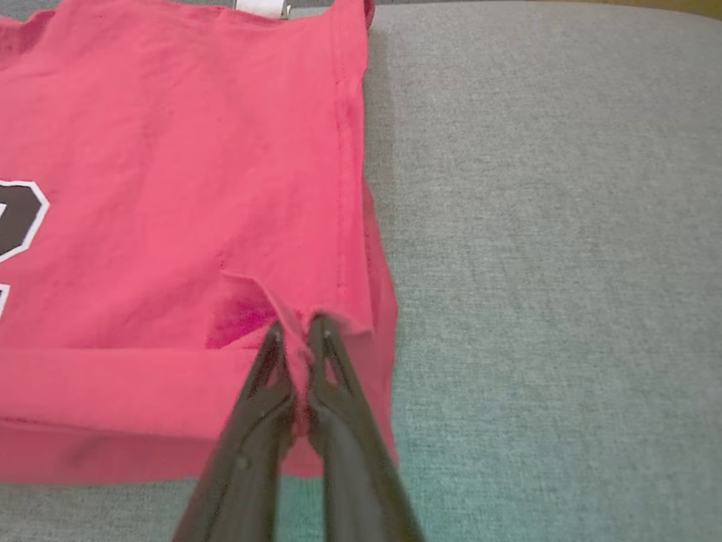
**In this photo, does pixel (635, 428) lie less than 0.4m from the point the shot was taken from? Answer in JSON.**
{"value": true}

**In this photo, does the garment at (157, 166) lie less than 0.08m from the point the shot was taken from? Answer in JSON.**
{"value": false}

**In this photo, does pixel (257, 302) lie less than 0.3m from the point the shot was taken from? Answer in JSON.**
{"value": true}

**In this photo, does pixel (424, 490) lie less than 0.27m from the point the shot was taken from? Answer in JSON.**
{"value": true}

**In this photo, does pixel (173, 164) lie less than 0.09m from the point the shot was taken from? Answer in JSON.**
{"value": false}

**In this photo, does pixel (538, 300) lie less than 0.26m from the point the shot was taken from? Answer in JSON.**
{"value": true}

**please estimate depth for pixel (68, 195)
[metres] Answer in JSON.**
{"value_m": 0.163}

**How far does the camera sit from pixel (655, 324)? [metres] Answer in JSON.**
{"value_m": 0.170}

